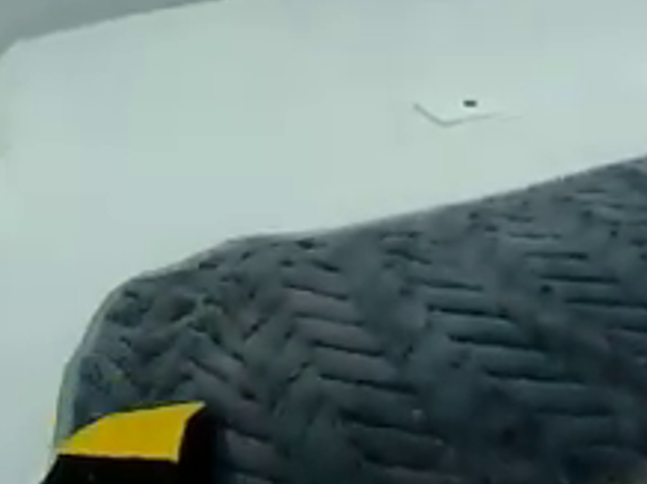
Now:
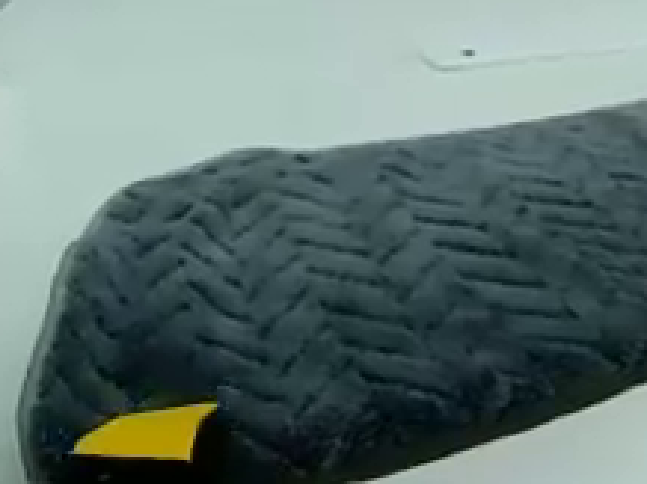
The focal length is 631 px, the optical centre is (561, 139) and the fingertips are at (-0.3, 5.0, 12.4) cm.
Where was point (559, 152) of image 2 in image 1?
[577, 220]
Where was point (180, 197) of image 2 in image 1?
[181, 294]
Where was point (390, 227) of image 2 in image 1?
[404, 321]
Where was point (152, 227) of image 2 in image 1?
[155, 330]
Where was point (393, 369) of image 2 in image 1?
out of view
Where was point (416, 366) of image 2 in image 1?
out of view
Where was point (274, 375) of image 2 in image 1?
out of view
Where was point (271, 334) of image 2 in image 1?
[292, 453]
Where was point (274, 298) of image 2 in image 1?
[291, 412]
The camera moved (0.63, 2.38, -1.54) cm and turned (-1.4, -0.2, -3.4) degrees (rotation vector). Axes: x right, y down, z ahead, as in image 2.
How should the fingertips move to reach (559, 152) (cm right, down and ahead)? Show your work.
In image 1: (577, 220)
Lens distortion: small
With the camera's turn undone = (577, 220) rotated by (1.4, 0.2, 3.4) degrees = (575, 205)
Disparity in y = 205 − 152 = 53 px
Pixels from centre = 205 − 139 = 66 px
Depth = (focal length × move down − pixels from centre × move ahead) / disparity = (631 × 2.38 − 66 × (-1.54)) / 53 = (1501.78 − (-101.64)) / 53 = 1603.42 / 53 = 30.3 cm
Right of the camera = (x − centre x) × depth / focal length = (559 − 561) × 30.3 / 631 = -0.1 cm
Down from the camera = (y − centre y) × depth / focal length = (152 − 139) × 30.3 / 631 = 0.6 cm
Offset = (right, down, depth) − fingertips = (-0.1, 0.6, 30.3) − (-0.3, 5.0, 12.4) = (0.2, -4.4, 17.9) cm
Would the fingertips close on that exact spot? no
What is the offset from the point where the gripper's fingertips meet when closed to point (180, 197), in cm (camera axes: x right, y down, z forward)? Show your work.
In image 1: (181, 294)
Lens distortion: too large to triangulate
Depth by eye ≈ 23.3 cm
Right of the camera ≈ -16.3 cm
Down from the camera ≈ 2.5 cm
Offset = (right, down, depth) − fingertips = (-16.3, 2.5, 23.3) − (-0.3, 5.0, 12.4) = (-16.0, -2.5, 10.9) cm
Would the fingertips close on that exact spot? no
